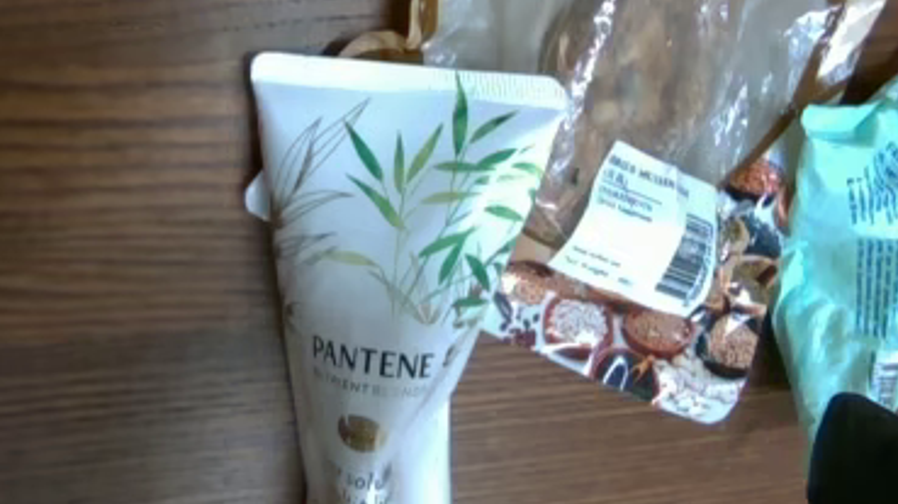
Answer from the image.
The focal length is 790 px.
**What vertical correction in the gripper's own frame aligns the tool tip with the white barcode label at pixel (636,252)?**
Shift 4.7 cm down.

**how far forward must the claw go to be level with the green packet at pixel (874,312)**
I'd say 12.5 cm.

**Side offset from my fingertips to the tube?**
Probably 0.6 cm to the right.

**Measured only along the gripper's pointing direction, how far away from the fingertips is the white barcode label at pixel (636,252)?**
Approximately 11.4 cm.

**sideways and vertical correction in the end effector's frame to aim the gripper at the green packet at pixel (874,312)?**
Go 15.1 cm to the right and 7.6 cm down.

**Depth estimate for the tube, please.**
Somewhere near 19.7 cm.

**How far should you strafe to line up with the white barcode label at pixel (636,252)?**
Approximately 7.0 cm to the right.

